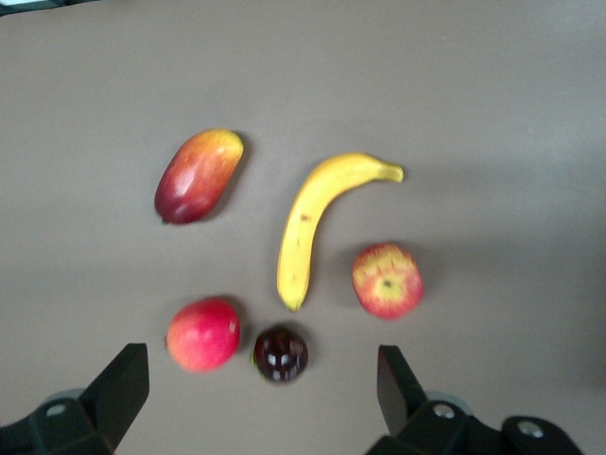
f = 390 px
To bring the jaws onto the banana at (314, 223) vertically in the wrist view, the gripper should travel 35 mm up.
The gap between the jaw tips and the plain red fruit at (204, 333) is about 260 mm.
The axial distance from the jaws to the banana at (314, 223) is 244 mm.
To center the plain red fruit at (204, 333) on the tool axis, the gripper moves 76 mm left and 80 mm down.
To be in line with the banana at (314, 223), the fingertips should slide 38 mm right.
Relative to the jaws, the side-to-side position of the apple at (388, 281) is 106 mm right.
